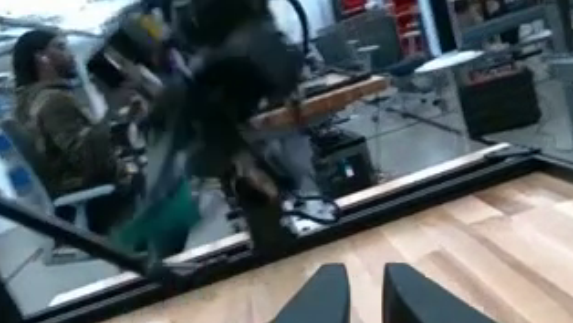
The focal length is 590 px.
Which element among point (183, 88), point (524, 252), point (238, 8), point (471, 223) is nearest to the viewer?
point (183, 88)

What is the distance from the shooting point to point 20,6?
5.29m

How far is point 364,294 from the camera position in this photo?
593mm

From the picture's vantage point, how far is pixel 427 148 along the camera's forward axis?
4.12m

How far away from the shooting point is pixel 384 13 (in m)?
5.72

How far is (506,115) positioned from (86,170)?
300.6 cm

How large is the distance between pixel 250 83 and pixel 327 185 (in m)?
2.42

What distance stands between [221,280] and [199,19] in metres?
0.40

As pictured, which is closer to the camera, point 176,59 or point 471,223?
point 176,59

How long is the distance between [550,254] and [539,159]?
25.9cm

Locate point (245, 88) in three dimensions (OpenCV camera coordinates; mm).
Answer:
(-31, -55, 456)

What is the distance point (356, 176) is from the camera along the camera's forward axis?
9.523 feet

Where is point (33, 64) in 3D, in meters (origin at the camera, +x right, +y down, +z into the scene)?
(-1.203, -0.458, 2.881)

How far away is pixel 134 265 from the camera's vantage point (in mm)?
758

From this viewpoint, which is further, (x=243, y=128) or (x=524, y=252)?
(x=524, y=252)

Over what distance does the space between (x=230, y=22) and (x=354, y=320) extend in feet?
0.95

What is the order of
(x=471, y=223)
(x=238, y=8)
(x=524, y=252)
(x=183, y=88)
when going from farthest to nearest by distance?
(x=471, y=223), (x=524, y=252), (x=238, y=8), (x=183, y=88)

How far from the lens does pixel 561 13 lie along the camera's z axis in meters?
2.04

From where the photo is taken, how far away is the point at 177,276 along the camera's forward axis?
763mm

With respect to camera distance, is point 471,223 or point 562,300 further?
point 471,223

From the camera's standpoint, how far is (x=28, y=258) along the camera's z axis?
15.169 ft

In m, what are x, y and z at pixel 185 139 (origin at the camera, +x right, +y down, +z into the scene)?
(-0.070, -0.015, 0.417)

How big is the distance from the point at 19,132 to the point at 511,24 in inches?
155.94
